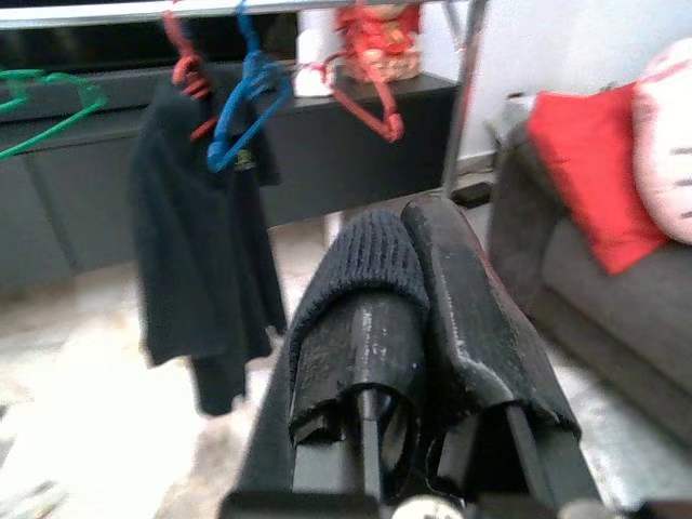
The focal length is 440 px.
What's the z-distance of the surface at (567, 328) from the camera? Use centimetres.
101.7 centimetres
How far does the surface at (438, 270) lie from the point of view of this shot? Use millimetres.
66 millimetres
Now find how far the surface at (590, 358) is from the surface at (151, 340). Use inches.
35.7 inches
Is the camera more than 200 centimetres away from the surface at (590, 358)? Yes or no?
no
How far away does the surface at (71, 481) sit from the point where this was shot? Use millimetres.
874 millimetres
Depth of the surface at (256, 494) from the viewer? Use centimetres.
5.4 centimetres
